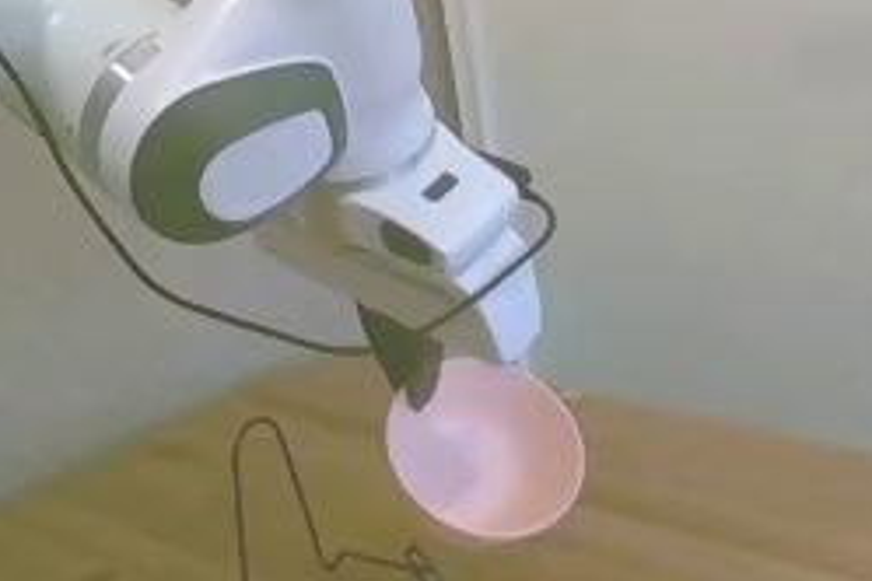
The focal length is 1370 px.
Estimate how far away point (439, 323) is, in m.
0.78
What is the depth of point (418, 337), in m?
0.83
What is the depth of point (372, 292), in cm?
80.0
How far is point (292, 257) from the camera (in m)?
0.83
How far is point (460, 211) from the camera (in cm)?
71.8
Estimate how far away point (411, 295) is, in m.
0.78
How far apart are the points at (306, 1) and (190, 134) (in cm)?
8.2
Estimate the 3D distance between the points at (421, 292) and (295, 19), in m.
0.19
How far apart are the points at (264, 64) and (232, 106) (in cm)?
2.7
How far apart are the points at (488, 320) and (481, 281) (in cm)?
2.4
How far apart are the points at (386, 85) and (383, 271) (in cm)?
13.8
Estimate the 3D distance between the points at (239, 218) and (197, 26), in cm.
9.1
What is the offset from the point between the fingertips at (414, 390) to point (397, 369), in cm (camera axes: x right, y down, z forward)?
-0.8, -1.7, -2.7
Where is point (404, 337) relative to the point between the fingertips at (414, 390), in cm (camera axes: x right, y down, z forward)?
0.0, -4.0, -5.7
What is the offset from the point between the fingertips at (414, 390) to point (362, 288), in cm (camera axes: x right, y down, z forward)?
-2.3, -7.1, -7.9
